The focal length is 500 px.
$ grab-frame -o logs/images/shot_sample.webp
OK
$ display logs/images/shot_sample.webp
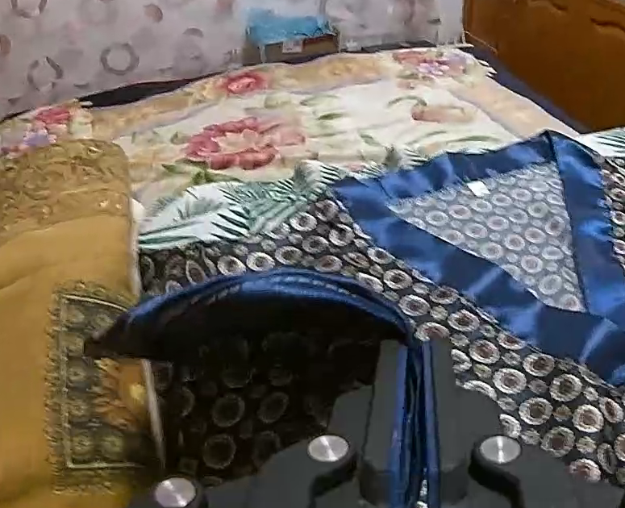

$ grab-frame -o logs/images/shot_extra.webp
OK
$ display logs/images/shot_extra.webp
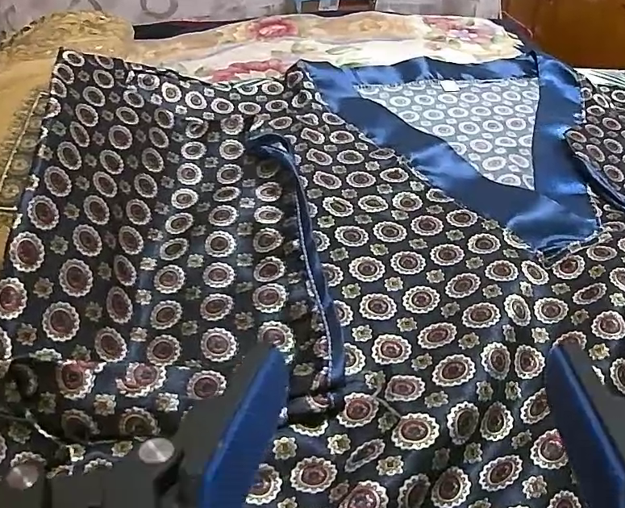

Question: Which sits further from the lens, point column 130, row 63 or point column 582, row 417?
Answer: point column 130, row 63

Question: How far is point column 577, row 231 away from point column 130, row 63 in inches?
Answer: 11.6

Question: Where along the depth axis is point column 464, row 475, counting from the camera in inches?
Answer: 6.0

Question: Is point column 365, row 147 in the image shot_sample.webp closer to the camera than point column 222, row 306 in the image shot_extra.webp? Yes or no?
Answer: no

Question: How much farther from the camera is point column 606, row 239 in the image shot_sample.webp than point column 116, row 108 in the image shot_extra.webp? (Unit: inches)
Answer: 1.7

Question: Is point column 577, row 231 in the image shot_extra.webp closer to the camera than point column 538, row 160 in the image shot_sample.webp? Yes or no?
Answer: yes

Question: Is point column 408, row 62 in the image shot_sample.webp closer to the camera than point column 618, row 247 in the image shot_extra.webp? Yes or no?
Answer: no

